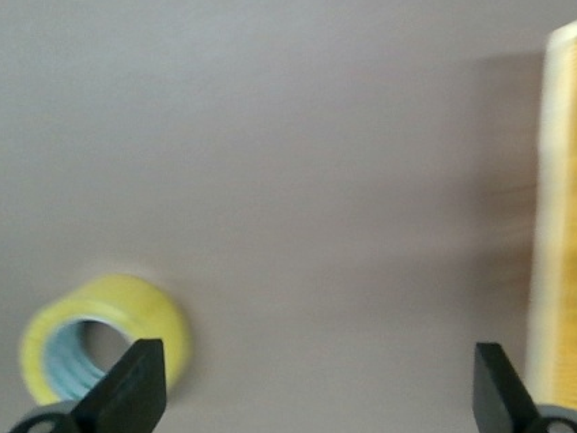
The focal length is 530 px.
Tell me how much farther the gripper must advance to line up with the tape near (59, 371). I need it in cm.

Approximately 22.5 cm

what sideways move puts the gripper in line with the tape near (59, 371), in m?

Left 0.218 m

